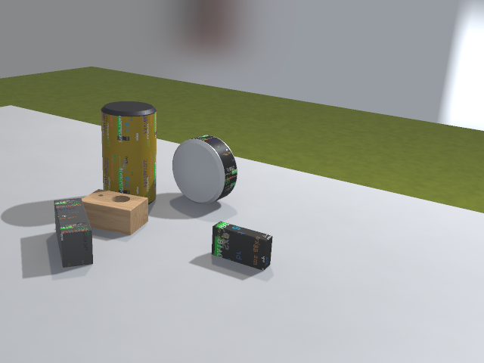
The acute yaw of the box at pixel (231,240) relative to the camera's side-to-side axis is 29 deg.
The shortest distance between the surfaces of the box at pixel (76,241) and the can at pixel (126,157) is 3 inches.
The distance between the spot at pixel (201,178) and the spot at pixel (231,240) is 6 inches.
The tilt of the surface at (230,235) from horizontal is 89 deg.
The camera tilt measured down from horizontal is 20 deg.
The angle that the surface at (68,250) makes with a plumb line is 0 deg.
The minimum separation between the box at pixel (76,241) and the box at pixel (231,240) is 5 inches.
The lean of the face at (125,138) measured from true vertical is 0 deg.
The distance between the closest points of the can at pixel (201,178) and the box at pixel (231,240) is 4 inches.
